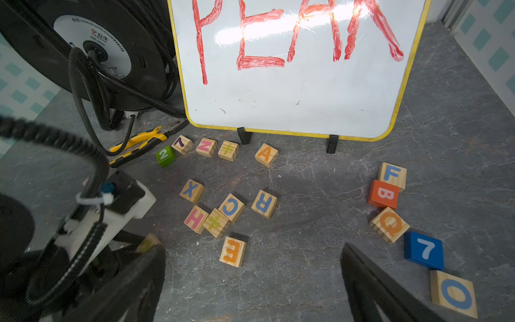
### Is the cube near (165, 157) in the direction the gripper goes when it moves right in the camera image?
No.

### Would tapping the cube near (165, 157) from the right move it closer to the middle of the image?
No.

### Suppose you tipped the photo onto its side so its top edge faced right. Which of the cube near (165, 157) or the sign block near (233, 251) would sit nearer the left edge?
The sign block.

